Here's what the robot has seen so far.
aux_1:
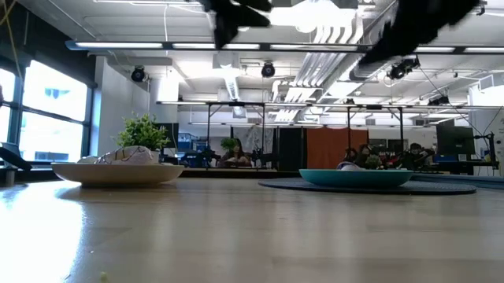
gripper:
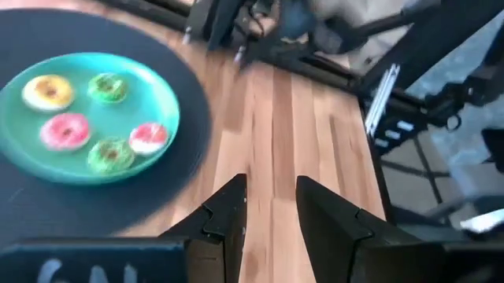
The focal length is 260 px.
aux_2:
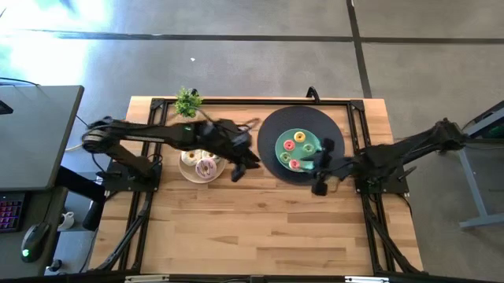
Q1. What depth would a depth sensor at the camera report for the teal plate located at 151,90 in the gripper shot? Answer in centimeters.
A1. ~39.2 cm

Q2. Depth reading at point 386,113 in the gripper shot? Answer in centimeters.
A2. ~65.6 cm

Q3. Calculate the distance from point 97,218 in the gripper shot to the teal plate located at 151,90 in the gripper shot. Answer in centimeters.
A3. ~19.8 cm

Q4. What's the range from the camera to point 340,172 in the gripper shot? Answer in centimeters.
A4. ~47.5 cm

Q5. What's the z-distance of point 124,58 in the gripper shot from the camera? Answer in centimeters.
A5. ~39.4 cm

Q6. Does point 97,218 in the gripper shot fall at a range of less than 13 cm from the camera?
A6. no

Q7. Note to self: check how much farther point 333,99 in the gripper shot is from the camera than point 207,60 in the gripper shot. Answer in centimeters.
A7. ~8.8 cm

